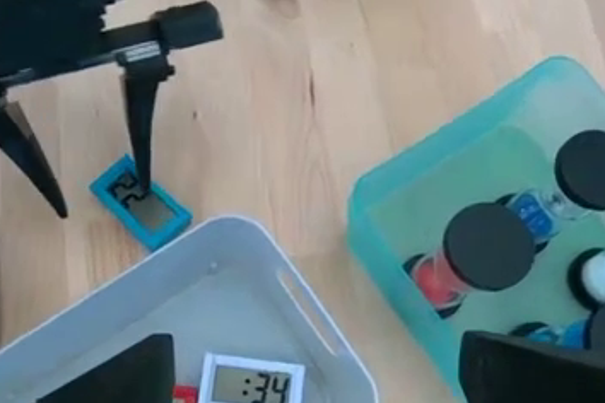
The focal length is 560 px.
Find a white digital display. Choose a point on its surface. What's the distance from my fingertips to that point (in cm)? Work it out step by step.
Where the fingertips would meet: at (326, 359), depth ≈ 10.9 cm
White digital display: at (248, 385), depth ≈ 34.1 cm
Forward = object depth - fingertip depth = 34.1 - 10.9 = 23.2 cm
Right of the fingertips ≈ -2.5 cm
Down from the fingertips ≈ 5.5 cm
Distance = sqrt(forward^2 + right^2 + down^2) = sqrt(23.2^2 + (-2.5)^2 + 5.5^2) = 24.0 cm
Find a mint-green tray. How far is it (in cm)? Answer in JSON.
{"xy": [414, 198], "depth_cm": 39.6}
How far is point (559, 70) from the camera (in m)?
0.36
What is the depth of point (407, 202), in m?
0.40
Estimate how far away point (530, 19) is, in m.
0.44
